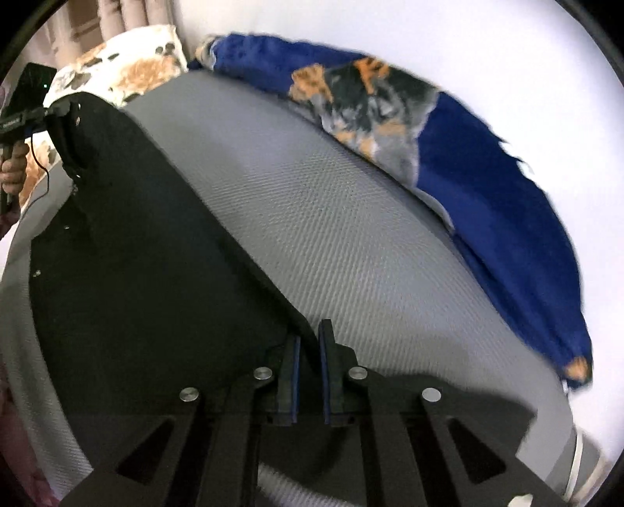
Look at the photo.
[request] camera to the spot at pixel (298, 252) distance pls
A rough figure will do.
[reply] 0.23 meters.
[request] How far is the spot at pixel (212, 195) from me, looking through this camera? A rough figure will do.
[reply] 0.25 meters.
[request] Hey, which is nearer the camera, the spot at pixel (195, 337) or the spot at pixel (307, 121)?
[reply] The spot at pixel (195, 337).
